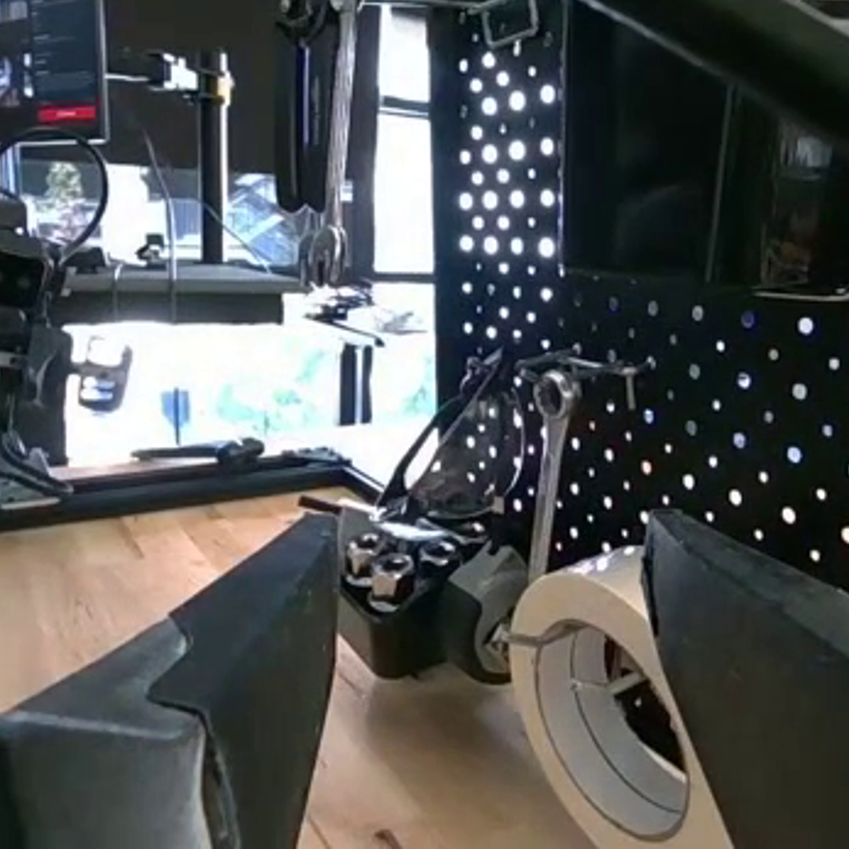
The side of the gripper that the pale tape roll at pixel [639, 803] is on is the right.
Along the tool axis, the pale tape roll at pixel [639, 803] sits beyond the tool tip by 0.136m.
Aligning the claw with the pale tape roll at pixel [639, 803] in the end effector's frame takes 0.074m right and 0.192m down.
